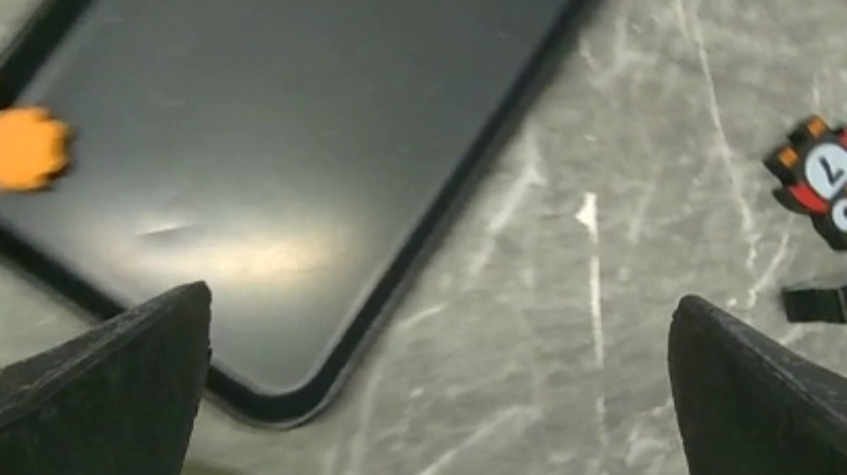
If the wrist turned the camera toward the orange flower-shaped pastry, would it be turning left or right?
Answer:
Left
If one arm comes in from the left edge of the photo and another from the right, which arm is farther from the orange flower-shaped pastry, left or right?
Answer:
Right
